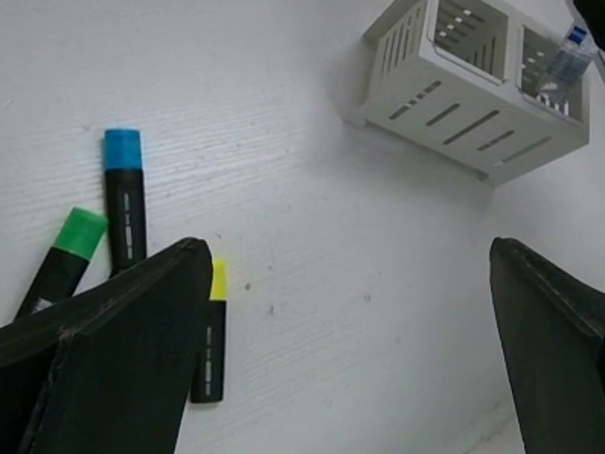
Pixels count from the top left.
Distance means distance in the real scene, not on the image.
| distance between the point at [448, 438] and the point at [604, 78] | 52.9 cm |
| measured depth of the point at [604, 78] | 75.3 cm |
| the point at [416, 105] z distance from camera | 50.8 cm |
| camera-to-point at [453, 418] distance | 52.7 cm |
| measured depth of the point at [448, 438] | 52.1 cm |
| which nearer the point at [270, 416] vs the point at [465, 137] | the point at [270, 416] |
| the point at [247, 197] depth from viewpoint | 50.2 cm |
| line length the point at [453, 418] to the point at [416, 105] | 27.8 cm |
